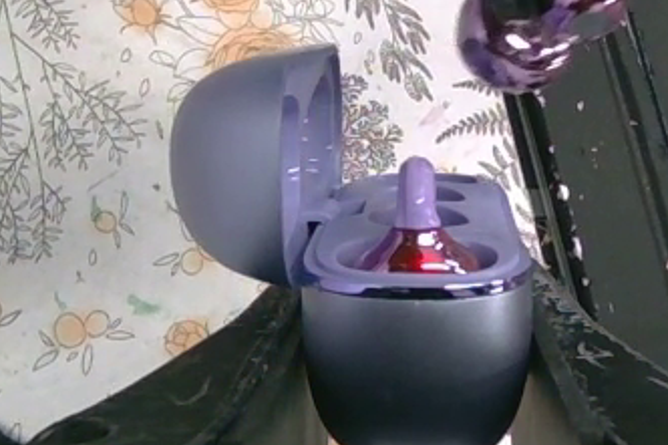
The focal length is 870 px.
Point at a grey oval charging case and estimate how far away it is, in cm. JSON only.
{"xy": [413, 337], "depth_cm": 9.2}
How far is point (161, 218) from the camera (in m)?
0.344
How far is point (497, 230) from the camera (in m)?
0.109
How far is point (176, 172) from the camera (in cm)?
10.3
